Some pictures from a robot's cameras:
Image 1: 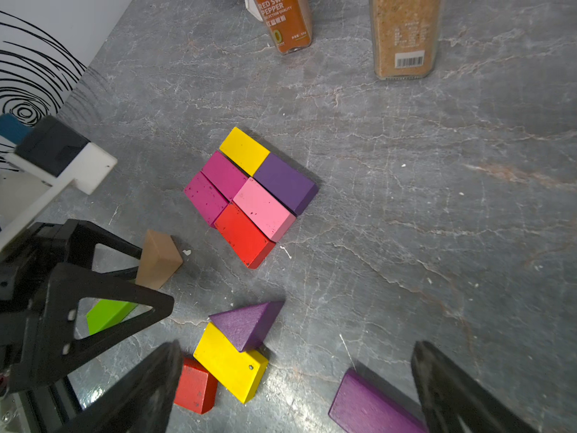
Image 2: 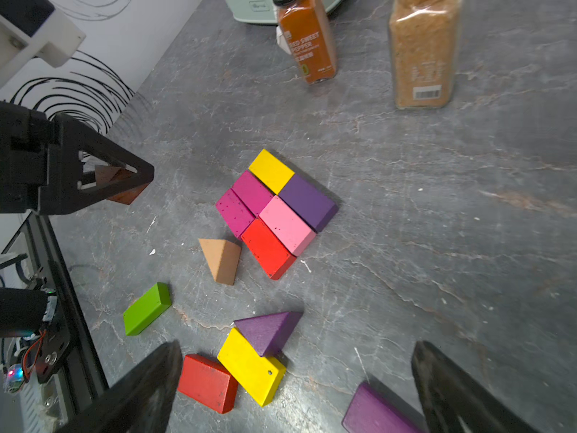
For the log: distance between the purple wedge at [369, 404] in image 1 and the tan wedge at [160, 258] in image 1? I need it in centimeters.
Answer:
~21.2 cm
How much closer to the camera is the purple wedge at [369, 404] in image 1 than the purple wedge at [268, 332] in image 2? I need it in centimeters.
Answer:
4.7 cm
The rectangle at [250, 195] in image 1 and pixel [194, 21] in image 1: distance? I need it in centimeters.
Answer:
~33.1 cm
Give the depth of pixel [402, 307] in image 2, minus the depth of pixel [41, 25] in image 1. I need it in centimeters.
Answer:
-29.0 cm
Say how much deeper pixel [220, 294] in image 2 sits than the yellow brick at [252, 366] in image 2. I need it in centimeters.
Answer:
~5.8 cm
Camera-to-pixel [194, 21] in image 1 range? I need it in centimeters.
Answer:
~39.0 cm
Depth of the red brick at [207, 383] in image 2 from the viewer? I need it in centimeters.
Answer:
~22.7 cm
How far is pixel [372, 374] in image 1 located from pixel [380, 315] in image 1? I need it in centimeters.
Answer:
~3.7 cm
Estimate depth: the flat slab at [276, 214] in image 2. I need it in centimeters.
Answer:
~25.5 cm
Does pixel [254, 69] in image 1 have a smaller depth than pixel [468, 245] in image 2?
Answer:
no
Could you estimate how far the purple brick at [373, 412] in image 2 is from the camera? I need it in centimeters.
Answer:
~16.3 cm
